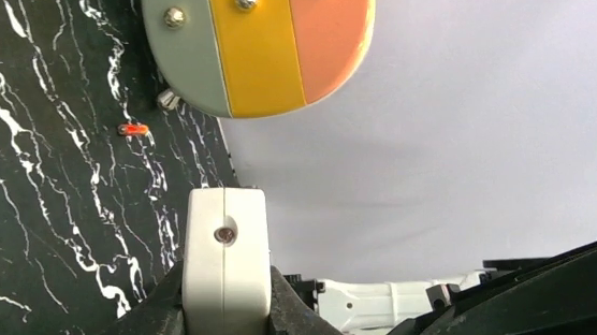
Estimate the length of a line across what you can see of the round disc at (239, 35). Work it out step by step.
Actual span ≈ 22.8 cm
Edges: (147, 35), (369, 35)
Span in pixels = 369 - 147 = 222 px
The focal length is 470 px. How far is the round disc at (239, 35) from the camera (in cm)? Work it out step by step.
Distance from the camera = focal length · actual span / span in pixels = 470 · 22.8 / 222 = 48.3 cm
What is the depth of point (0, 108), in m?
0.326
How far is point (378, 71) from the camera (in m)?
0.688
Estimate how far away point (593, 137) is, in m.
0.662
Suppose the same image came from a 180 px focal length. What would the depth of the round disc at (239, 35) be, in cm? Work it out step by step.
Distance from the camera = focal length · actual span / span in pixels = 180 · 22.8 / 222 = 18.5 cm
